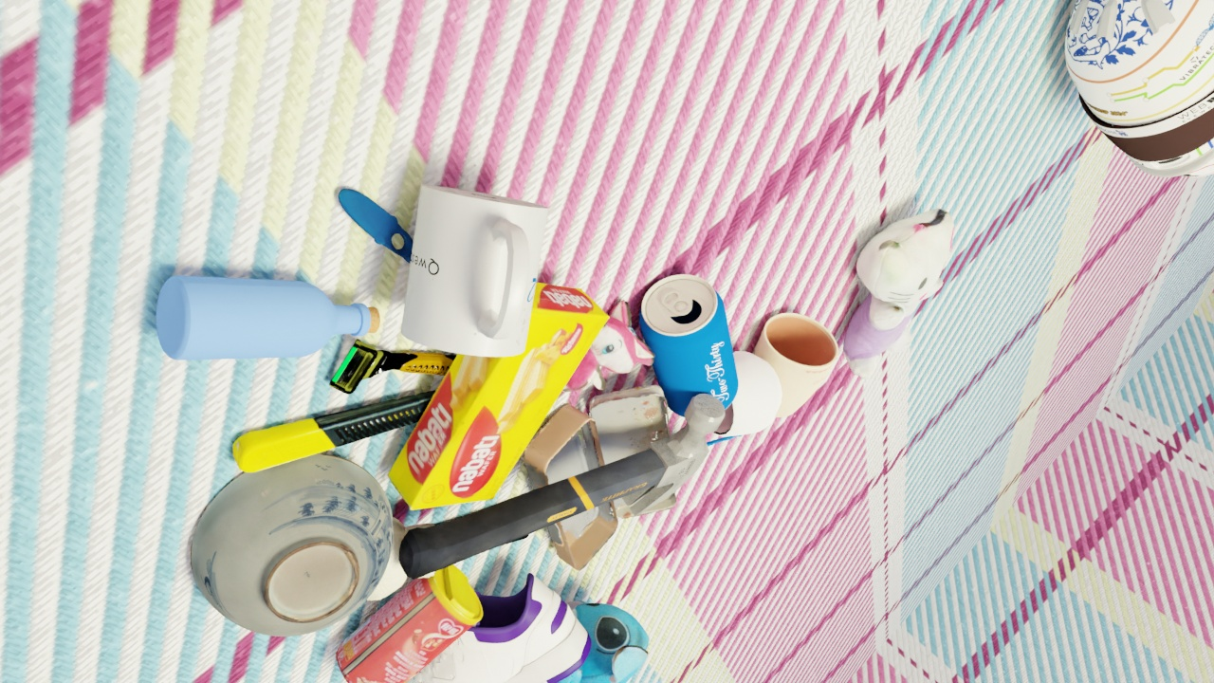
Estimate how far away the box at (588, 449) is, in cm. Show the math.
Endpoints: (662, 389), (549, 540)
True size ≈ 19.1 cm
Apparent size = sqrt((662 - 549)^2 + (540 - 389)^2) = 189 px
Focal length ≈ 870 px
Depth = focal length * true size / apparent size = 870 * 19.1 / 189 = 87.9 cm
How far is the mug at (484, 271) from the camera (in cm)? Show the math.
Endpoints: (483, 193), (457, 354)
True size ≈ 10.4 cm
Apparent size = sqrt((483 - 457)^2 + (354 - 193)^2) = 163 px
Depth = focal length * true size / apparent size = 870 * 10.4 / 163 = 55.5 cm
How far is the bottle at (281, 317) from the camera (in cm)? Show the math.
Endpoints: (156, 317), (378, 317)
True size ≈ 13.6 cm
Apparent size = 378 - 156 = 222 px
Depth = focal length * true size / apparent size = 870 * 13.6 / 222 = 53.3 cm
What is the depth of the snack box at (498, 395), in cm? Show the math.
Endpoints: (565, 287), (422, 509)
True size ≈ 20.7 cm
Apparent size = sqrt((565 - 422)^2 + (509 - 287)^2) = 264 px
Depth = focal length * true size / apparent size = 870 * 20.7 / 264 = 68.2 cm
